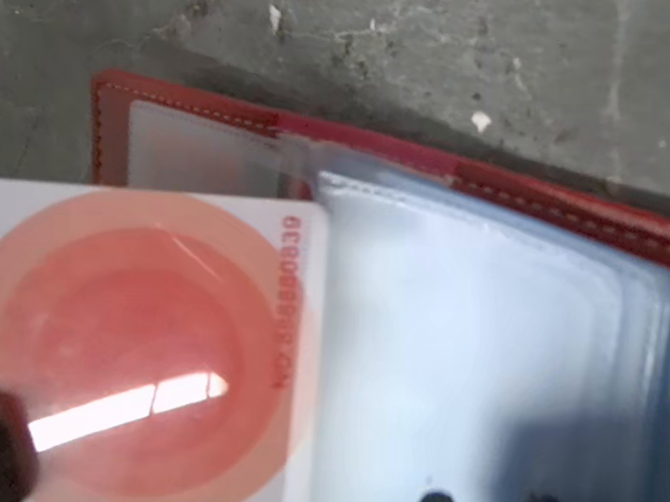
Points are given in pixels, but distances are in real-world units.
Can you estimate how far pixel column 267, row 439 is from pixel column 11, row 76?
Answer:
approximately 6.6 in
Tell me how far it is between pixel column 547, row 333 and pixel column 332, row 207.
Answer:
approximately 1.7 in
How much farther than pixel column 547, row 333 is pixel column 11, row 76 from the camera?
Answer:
approximately 5.9 in
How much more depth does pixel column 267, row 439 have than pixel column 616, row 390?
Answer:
approximately 1.6 in
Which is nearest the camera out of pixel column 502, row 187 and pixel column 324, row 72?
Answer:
pixel column 502, row 187
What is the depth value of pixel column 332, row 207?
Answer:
approximately 4.7 in
